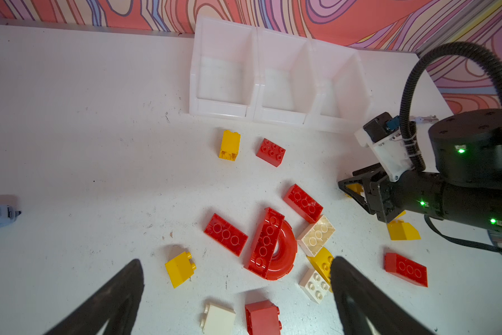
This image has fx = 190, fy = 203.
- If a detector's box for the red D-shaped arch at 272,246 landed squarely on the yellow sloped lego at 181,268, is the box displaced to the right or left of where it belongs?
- left
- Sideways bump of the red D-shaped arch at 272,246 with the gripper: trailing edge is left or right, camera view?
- left
